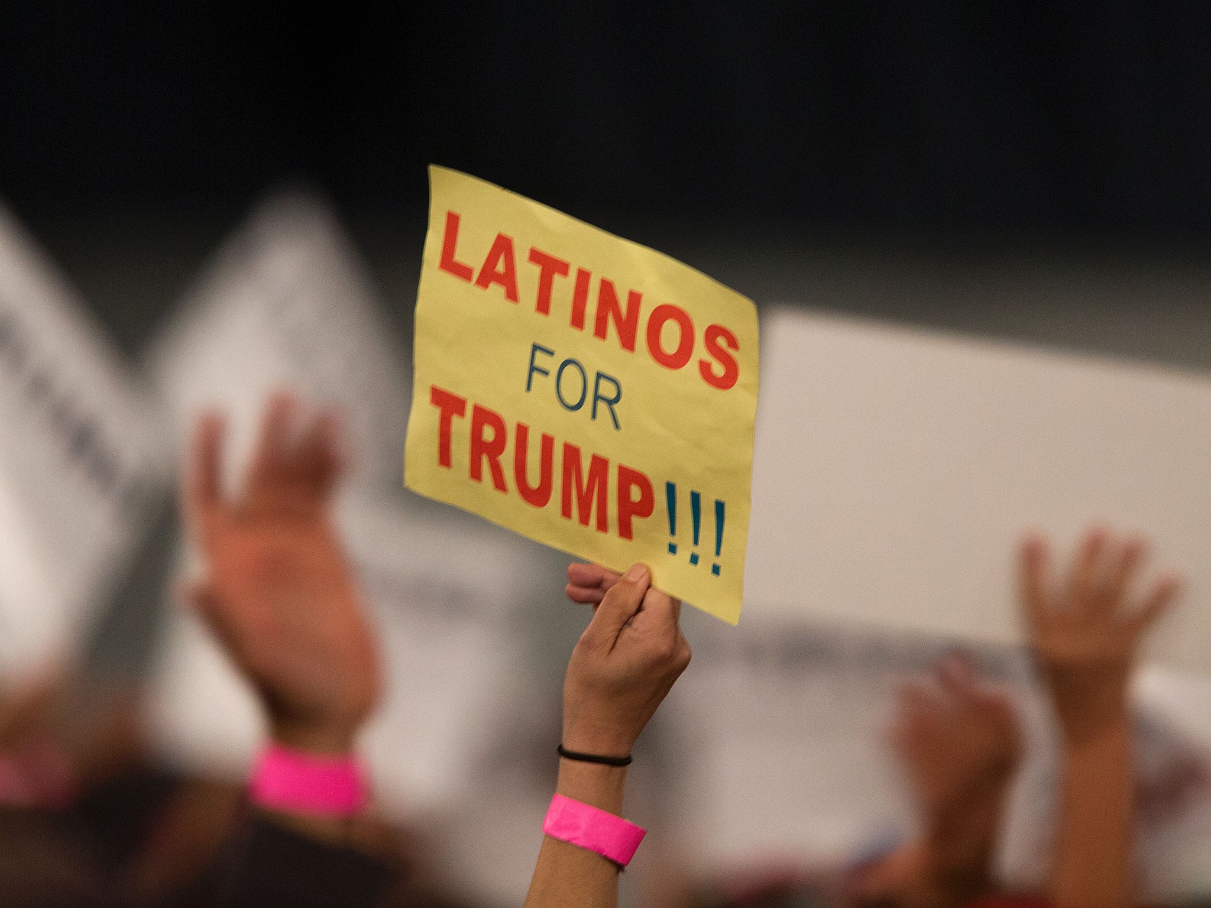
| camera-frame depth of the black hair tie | 107.5 cm |
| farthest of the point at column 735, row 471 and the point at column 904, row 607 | the point at column 904, row 607 |
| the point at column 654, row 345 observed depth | 111.9 cm |
